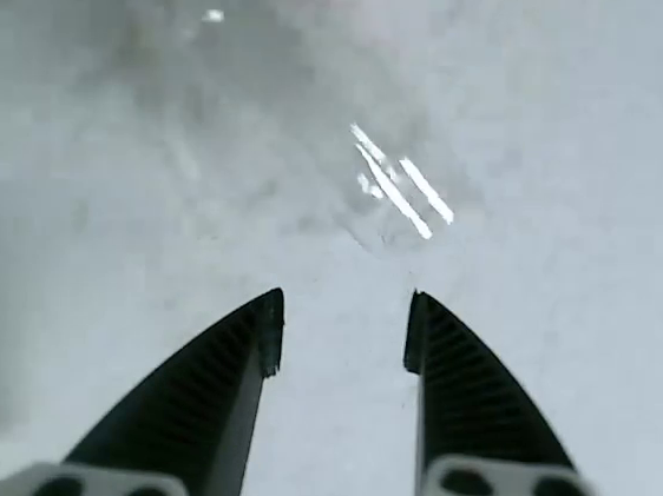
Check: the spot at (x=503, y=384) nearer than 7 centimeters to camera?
no
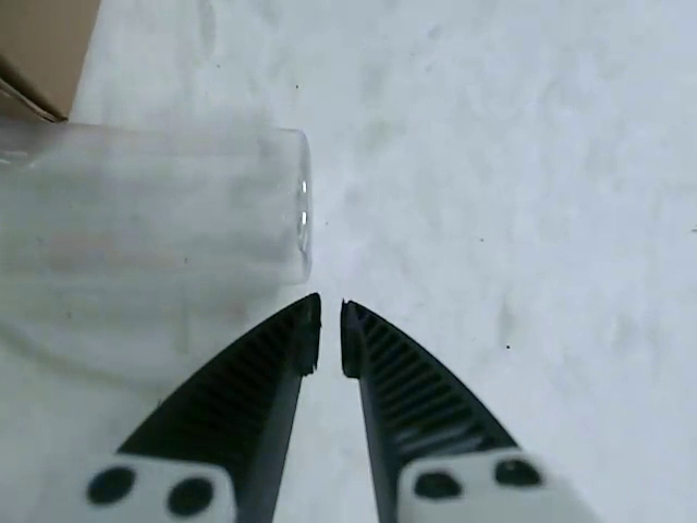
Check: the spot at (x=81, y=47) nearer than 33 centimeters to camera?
yes
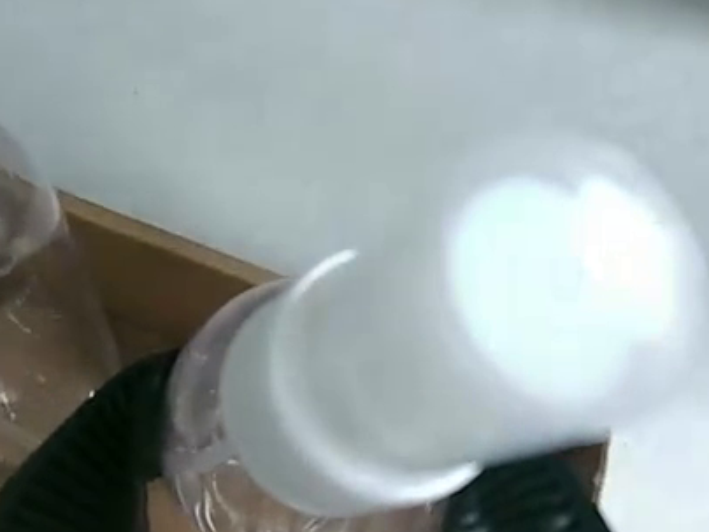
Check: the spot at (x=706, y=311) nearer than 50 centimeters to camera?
yes
